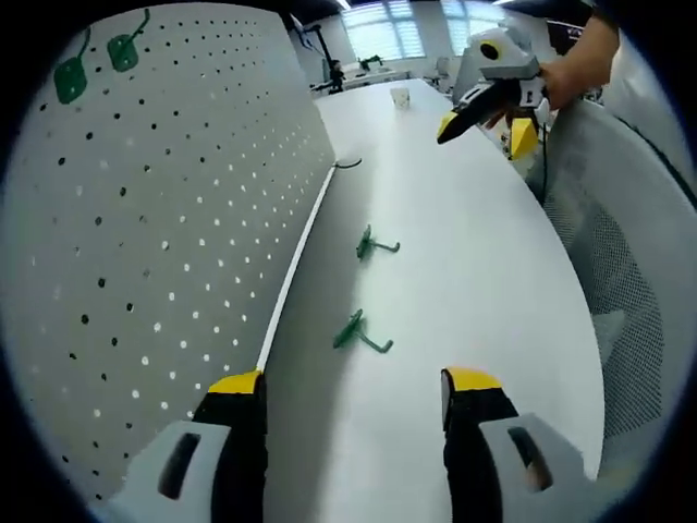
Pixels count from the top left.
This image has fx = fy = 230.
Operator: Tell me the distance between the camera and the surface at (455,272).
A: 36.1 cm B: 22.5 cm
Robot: B
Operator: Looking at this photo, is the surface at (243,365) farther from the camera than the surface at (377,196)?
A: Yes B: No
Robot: B
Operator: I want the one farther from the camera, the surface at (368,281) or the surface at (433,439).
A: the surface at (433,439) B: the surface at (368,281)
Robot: B
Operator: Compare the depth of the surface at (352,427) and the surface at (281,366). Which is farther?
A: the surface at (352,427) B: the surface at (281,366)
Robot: B
